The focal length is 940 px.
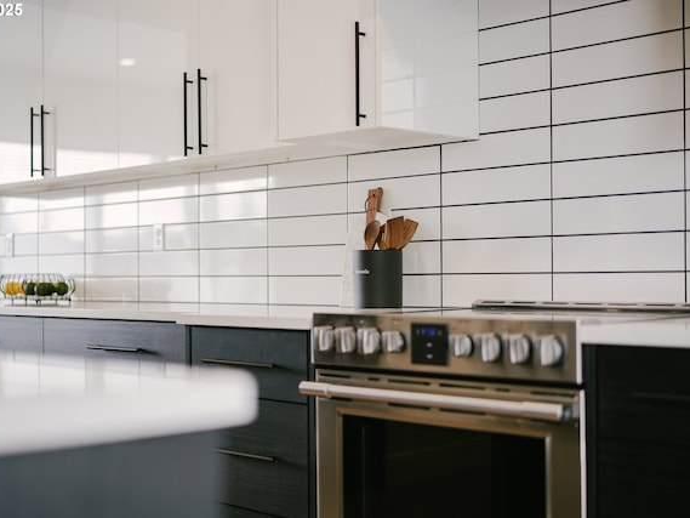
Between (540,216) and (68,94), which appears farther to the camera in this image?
(68,94)

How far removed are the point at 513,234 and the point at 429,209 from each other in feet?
1.05

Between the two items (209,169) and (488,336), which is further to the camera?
(209,169)

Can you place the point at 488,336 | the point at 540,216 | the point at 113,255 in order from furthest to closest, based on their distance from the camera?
the point at 113,255 > the point at 540,216 > the point at 488,336

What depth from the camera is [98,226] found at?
4102 millimetres

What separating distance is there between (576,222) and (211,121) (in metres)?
1.26

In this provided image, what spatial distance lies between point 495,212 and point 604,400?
0.96 meters

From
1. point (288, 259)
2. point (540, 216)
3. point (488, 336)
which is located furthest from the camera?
point (288, 259)

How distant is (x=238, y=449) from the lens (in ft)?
8.91

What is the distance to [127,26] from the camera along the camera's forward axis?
3.43 meters

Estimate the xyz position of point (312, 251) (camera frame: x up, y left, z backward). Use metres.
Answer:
(0.03, 0.11, -3.28)

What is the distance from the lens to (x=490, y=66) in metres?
2.84

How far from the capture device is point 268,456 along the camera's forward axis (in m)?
2.63

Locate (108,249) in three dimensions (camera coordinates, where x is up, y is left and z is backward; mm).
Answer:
(42, 1020, -4062)

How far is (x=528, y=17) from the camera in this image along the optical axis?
276 centimetres

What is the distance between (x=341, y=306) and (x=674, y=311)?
3.37ft

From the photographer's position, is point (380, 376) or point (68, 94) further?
point (68, 94)

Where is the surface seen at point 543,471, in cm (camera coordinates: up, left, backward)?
(-46, -43, -205)

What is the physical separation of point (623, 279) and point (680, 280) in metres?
0.16

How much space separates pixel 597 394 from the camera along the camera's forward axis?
6.47ft

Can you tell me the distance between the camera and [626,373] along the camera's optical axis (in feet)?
6.31

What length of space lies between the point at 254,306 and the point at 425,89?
1.08 m

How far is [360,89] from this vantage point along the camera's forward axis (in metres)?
2.66
